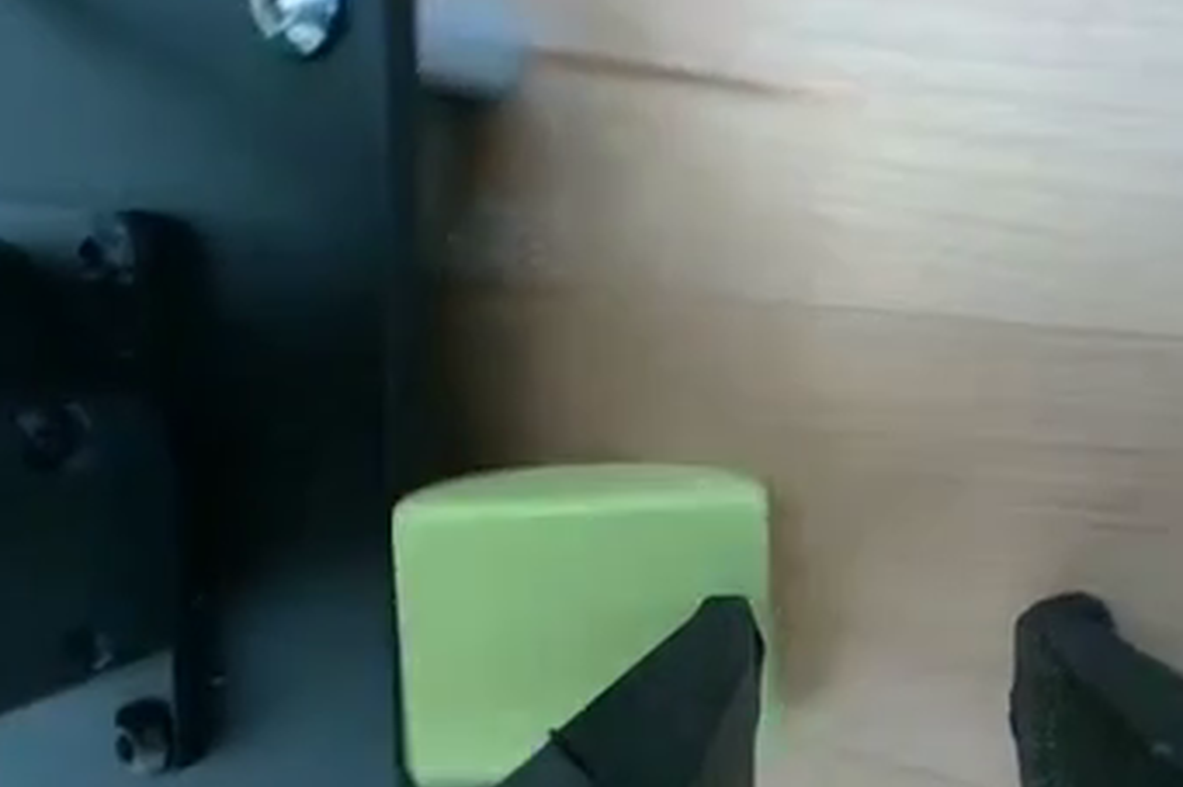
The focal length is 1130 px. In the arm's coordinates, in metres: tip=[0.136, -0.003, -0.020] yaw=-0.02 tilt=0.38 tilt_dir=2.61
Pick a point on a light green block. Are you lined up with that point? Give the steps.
Light green block: pixel (570, 629)
Where the gripper would land: (865, 653)
Error right in the picture ~ -0.024 m
Error up in the picture ~ 0.005 m
Picture right, in the arm's axes = (cos(yaw), sin(yaw)) = (cos(-0.02), sin(-0.02)) = (1.000, -0.020)
Picture up, in the arm's axes = (-sin(yaw), cos(yaw)) = (0.020, 1.000)
Move = error right * picture right + error up * picture up = -0.024 * (1.000, -0.020) + 0.005 * (0.020, 1.000) = (-0.024, 0.005) m
Target = tip + move = (0.136, -0.003) + (-0.024, 0.005) = (0.112, 0.002) m
Distance to move = sqrt((-0.024)**2 + 0.005**2) = 0.025 m
Lined up (within 0.02 m)? 0.025 >= 0.02, so no
